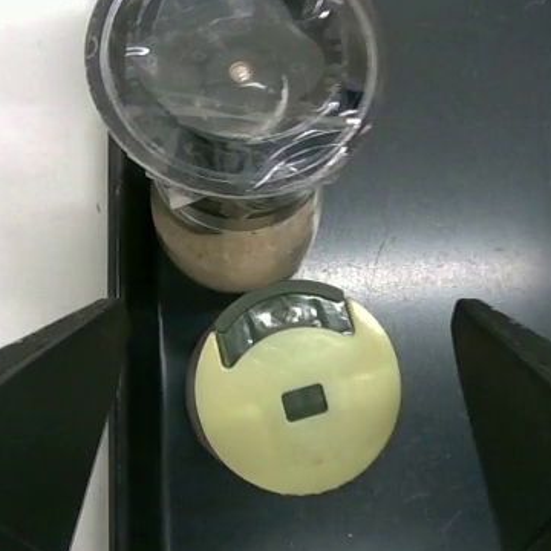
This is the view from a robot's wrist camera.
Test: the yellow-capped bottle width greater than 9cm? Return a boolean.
False
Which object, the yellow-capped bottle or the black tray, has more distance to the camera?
The black tray
